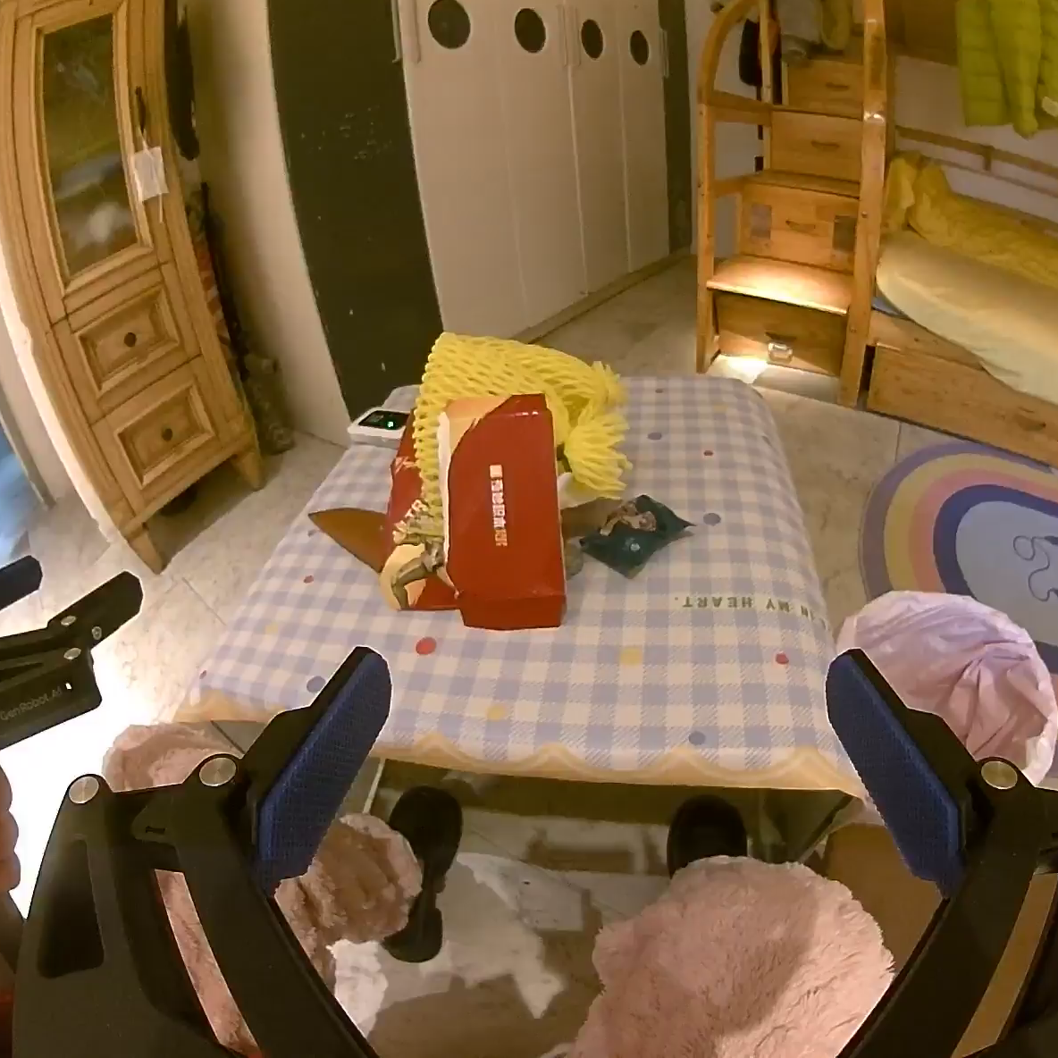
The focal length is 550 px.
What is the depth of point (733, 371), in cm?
160.0
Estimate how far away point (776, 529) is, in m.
0.433
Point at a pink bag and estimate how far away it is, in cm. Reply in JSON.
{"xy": [958, 684], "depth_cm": 54.6}
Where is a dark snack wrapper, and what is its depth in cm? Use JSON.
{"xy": [636, 527], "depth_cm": 41.1}
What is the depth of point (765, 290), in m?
1.387
